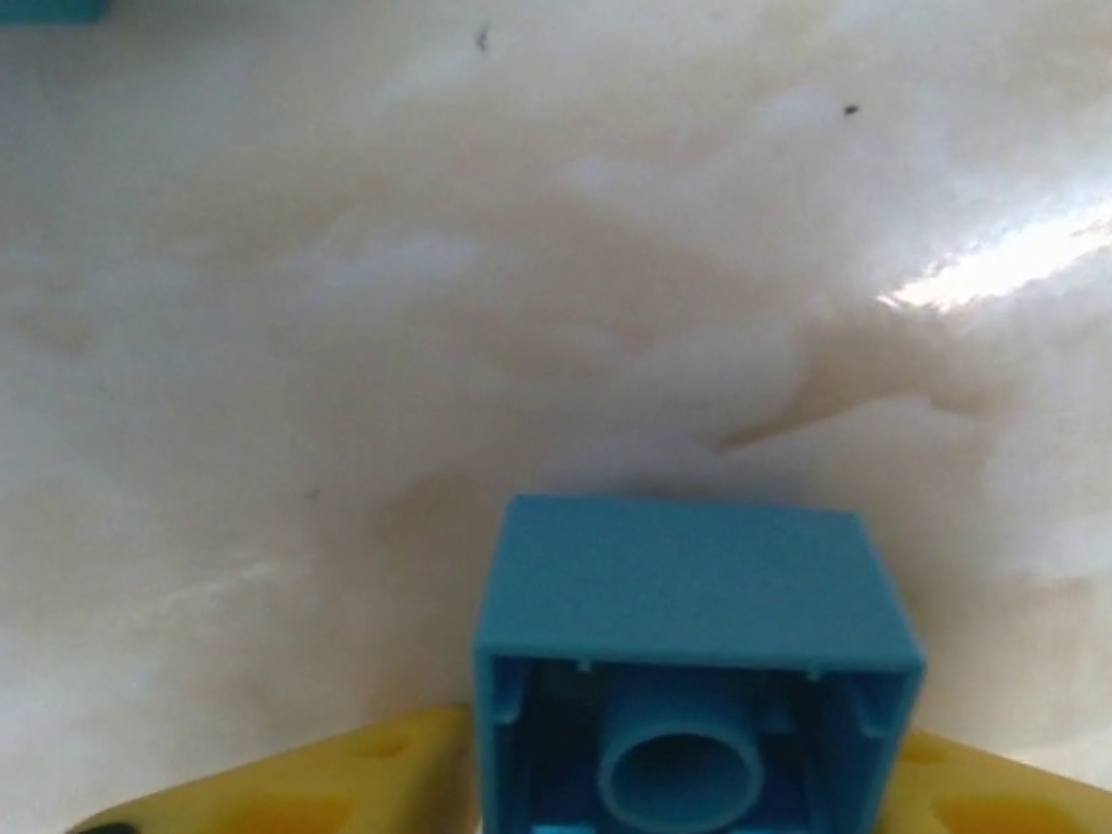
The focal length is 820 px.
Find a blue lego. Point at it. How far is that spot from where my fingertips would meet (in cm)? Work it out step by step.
Where the fingertips would meet: at (647, 746), depth: about 9.4 cm
Blue lego: at (721, 816), depth: about 6.6 cm
Ahead = object depth - fingertip depth = 6.6 - 9.4 = -2.8 cm
Right of the fingertips: about 0.6 cm
Down from the fingertips: about -0.5 cm
Total distance = sqrt(ahead^2 + right^2 + down^2) = sqrt((-2.8)^2 + 0.6^2 + (-0.5)^2) = 2.9 cm
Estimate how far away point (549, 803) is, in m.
0.073
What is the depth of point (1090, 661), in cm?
8.9
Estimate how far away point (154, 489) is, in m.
0.077
